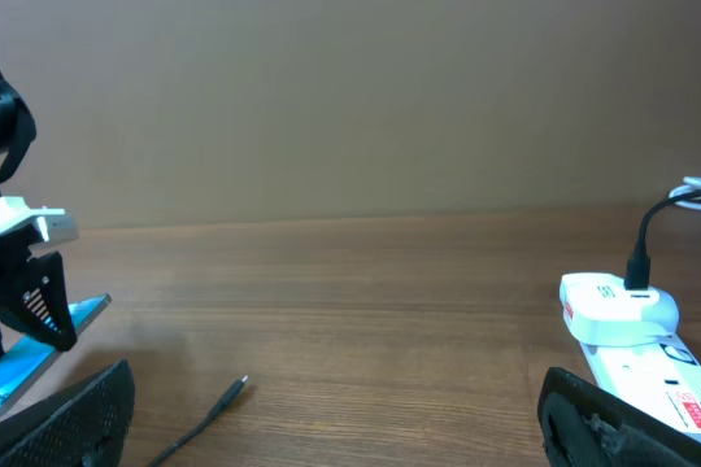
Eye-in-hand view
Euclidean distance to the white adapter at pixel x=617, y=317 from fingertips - 0.28 meters
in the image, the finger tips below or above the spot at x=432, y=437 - above
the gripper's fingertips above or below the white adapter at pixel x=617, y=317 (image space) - below
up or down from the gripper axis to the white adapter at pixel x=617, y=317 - down
